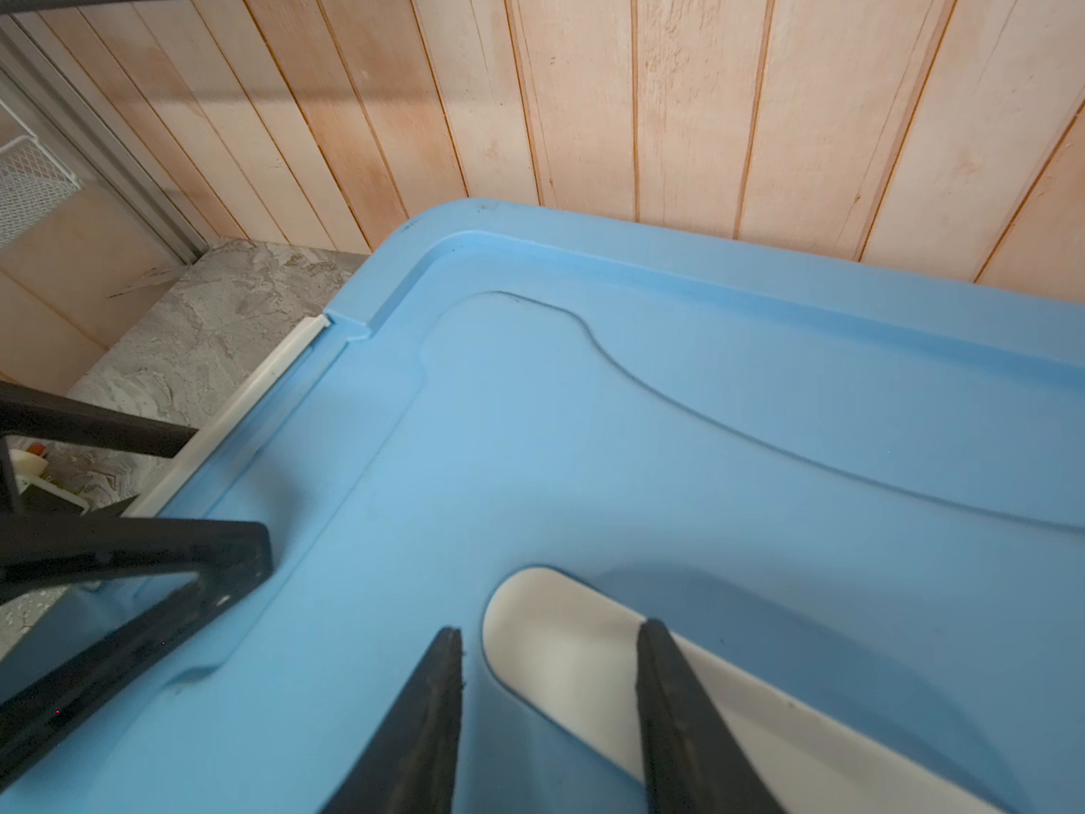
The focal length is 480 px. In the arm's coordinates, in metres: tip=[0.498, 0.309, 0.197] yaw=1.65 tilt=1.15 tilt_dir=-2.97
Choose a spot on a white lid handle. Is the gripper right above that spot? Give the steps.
White lid handle: at (564, 670)
Going straight down, the gripper lands at: (544, 652)
Error right in the picture ≈ 0.004 m
Error up in the picture ≈ -0.003 m
Picture right, in the arm's axes = (cos(yaw), sin(yaw)) = (cos(1.65), sin(1.65)) = (-0.079, 0.997)
Picture up, in the arm's axes = (-sin(yaw), cos(yaw)) = (-0.997, -0.079)
Move = error right × picture right + error up × picture up = 0.004 × (-0.079, 0.997) + (-0.003) × (-0.997, -0.079) = (0.003, 0.004) m
Goal = tip + move = (0.498, 0.309) + (0.003, 0.004) = (0.501, 0.313) m
Length of the move = √(0.003² + 0.004²) = 0.005 m
Lined up (within 0.02 m)? 0.005 < 0.02, so yes
